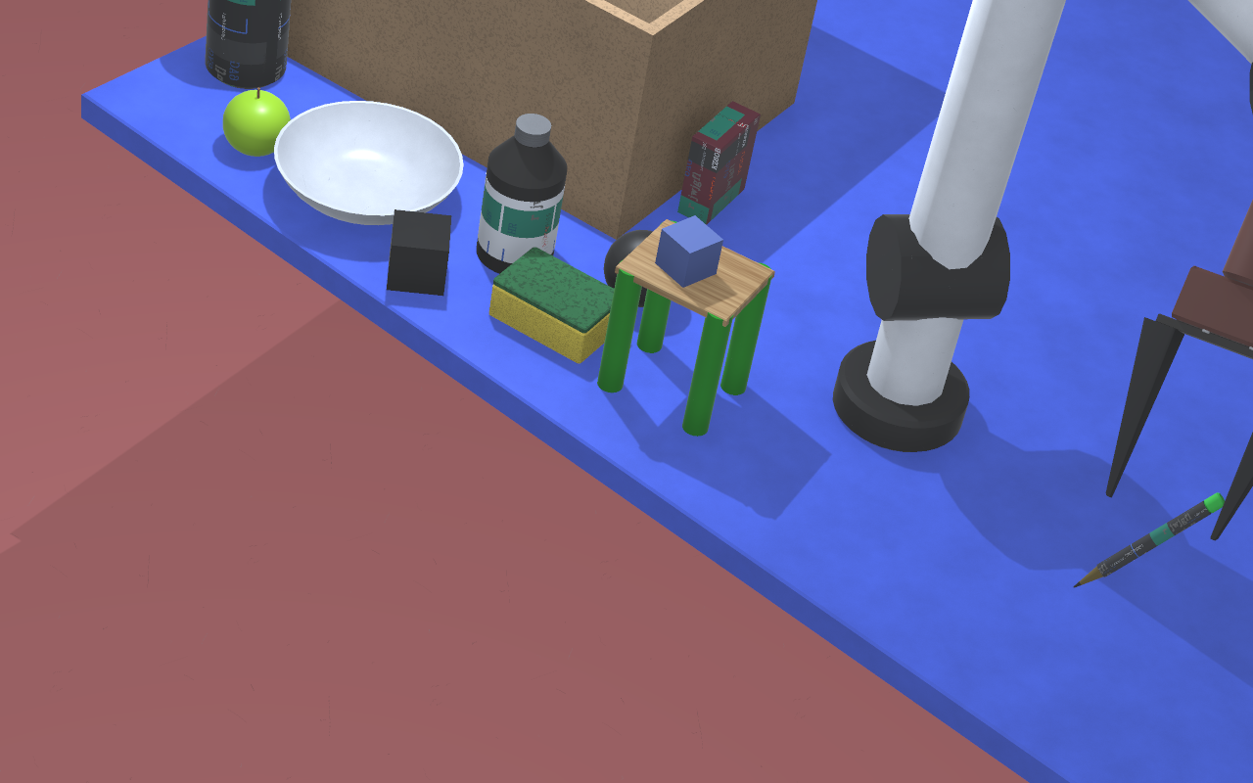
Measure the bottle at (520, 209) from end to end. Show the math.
True size ≈ 13.4 cm
Edge pixels: (513, 262), (535, 113)
Apparent size = √((535 − 513)² + (262 − 113)²) = 151 px
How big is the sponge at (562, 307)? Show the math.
True size ≈ 10.3 cm
Edge pixels: (500, 273), (605, 331)
Apparent size = √((605 − 500)² + (331 − 273)²) = 120 px
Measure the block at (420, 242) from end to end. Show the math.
True size ≈ 6.8 cm
Edge pixels: (415, 292), (423, 213)
Apparent size = √((423 − 415)² + (292 − 213)²) = 79 px
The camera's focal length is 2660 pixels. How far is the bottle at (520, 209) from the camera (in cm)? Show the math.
Distance from the camera = focal length × true size ÷ apparent size = 2660 × 13.4 ÷ 151 = 236.1 cm
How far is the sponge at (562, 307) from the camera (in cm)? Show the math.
Distance from the camera = focal length × true size ÷ apparent size = 2660 × 10.3 ÷ 120 = 228.3 cm
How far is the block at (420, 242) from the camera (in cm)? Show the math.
Distance from the camera = focal length × true size ÷ apparent size = 2660 × 6.8 ÷ 79 = 229.0 cm
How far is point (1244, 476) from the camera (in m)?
1.731
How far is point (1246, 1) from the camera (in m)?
1.753
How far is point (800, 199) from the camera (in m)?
2.459
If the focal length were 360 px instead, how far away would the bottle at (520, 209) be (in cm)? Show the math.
Distance from the camera = focal length × true size ÷ apparent size = 360 × 13.4 ÷ 151 = 31.9 cm
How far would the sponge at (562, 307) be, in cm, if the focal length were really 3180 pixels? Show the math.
Distance from the camera = focal length × true size ÷ apparent size = 3180 × 10.3 ÷ 120 = 273.0 cm
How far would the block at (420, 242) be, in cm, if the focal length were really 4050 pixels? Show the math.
Distance from the camera = focal length × true size ÷ apparent size = 4050 × 6.8 ÷ 79 = 348.6 cm
